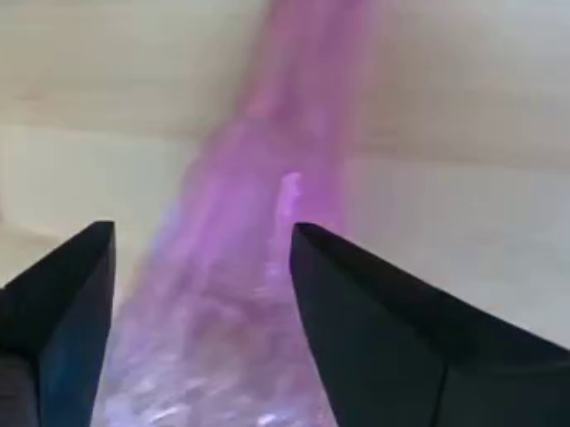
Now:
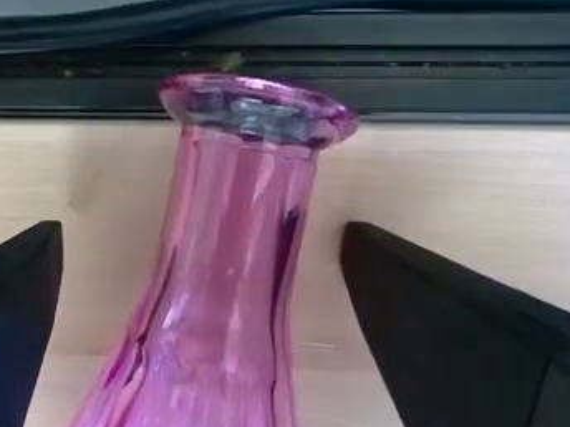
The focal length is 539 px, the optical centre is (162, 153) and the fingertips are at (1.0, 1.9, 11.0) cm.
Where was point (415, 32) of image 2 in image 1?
out of view
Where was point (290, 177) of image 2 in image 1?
[353, 7]
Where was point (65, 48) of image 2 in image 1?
out of view
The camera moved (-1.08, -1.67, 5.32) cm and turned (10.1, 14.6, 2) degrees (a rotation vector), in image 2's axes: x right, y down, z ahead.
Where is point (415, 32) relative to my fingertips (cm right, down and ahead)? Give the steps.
In image 1: out of view, so can't triangulate
Depth ~ 9.8 cm
Right of the camera = (x - centre x) * depth / focal length = (415 - 162) * 9.8 / 539 = 4.6 cm
Down from the camera = (y - centre y) * depth / focal length = (32 - 153) * 9.8 / 539 = -2.2 cm
From the fingertips = (right, down, depth) - fingertips = (4.6, -2.2, 9.8) - (1.0, 1.9, 11.0) = (3.6, -4.1, -1.2) cm
If I closed now, would that point be between the fingertips? no
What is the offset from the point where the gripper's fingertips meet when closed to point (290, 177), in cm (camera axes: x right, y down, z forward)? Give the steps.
In image 1: (353, 7)
Lens distortion: small
With the camera's turn undone = (353, 7) rotated by (-10.1, -14.6, -2) degrees = (202, 107)
Parallax in x = 202 - 290 = -88 px
Pixels from centre = 202 - 162 = 40 px
Depth = (focal length * move right - pixels from centre * move ahead) / parallax = (539 * (-1.08) - 40 * 5.32) / (-88) = (-582.12 - 212.8) / (-88) = -794.92 / (-88) = 9.0 cm
Right of the camera = (x - centre x) * depth / focal length = (290 - 162) * 9.0 / 539 = 2.1 cm
Down from the camera = (y - centre y) * depth / focal length = (177 - 153) * 9.0 / 539 = 0.4 cm
From the fingertips = (right, down, depth) - fingertips = (2.1, 0.4, 9.0) - (1.0, 1.9, 11.0) = (1.1, -1.5, -2.0) cm
If I closed now, would that point be between the fingertips? no
